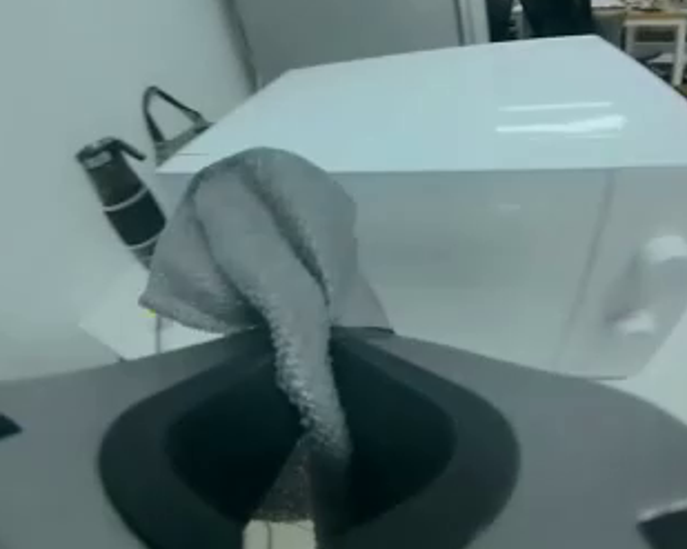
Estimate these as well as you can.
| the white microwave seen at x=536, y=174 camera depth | 18.5 cm |
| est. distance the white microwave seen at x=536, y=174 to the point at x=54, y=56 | 71.0 cm |
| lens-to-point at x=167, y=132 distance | 61.5 cm |
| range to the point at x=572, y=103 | 21.8 cm |
